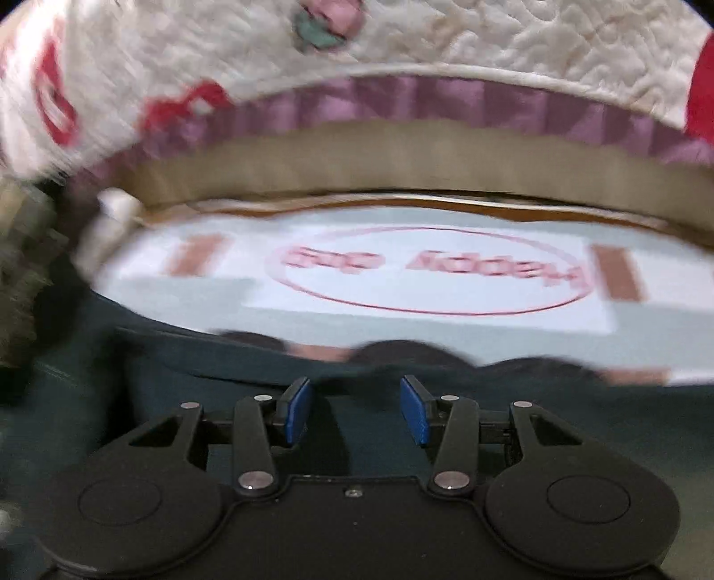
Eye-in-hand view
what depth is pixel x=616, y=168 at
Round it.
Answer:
That's 22 cm.
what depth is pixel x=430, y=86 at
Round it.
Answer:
That's 24 cm.
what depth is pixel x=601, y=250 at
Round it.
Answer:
That's 24 cm.
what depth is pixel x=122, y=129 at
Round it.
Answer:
That's 33 cm.
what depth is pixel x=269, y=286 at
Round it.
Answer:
That's 28 cm.
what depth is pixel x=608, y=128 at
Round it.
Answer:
That's 20 cm.
